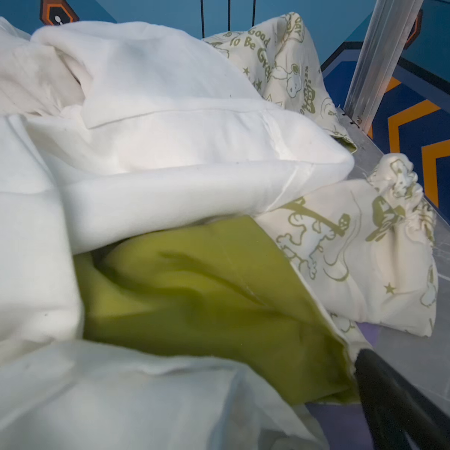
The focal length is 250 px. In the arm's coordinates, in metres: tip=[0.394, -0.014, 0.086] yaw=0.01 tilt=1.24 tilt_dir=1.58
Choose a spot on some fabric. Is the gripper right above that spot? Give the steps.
Fabric: pixel (182, 288)
Spot straight below the gripper: (226, 407)
Gap right in the image ≈ -0.018 m
Gap up in the image ≈ 0.021 m
Image right, in the arm's axes = (cos(yaw), sin(yaw)) = (cos(0.01), sin(0.01)) = (1.000, 0.010)
Image up, in the arm's axes = (-sin(yaw), cos(yaw)) = (-0.010, 1.000)
Move = gap right × image right + gap up × image up = -0.018 × (1.000, 0.010) + 0.021 × (-0.010, 1.000) = (-0.018, 0.021) m
Target = tip + move = (0.394, -0.014) + (-0.018, 0.021) = (0.376, 0.007) m
Distance to move = √((-0.018)² + 0.021²) = 0.028 m
Lined up (within 0.02 m)? 0.028 ≥ 0.02, so no
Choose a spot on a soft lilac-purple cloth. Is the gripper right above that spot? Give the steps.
Soft lilac-purple cloth: pixel (342, 420)
Spot straight below the gripper: (226, 407)
Gap right in the image ≈ 0.065 m
Gap up in the image ≈ -0.008 m
Image right, in the arm's axes = (cos(yaw), sin(yaw)) = (cos(0.01), sin(0.01)) = (1.000, 0.010)
Image up, in the arm's axes = (-sin(yaw), cos(yaw)) = (-0.010, 1.000)
Move = gap right × image right + gap up × image up = 0.065 × (1.000, 0.010) + (-0.008) × (-0.010, 1.000) = (0.065, -0.007) m
Target = tip + move = (0.394, -0.014) + (0.065, -0.007) = (0.459, -0.021) m
Distance to move = √(0.065² + (-0.007)²) = 0.065 m
Lined up (within 0.02 m)? 0.065 ≥ 0.02, so no
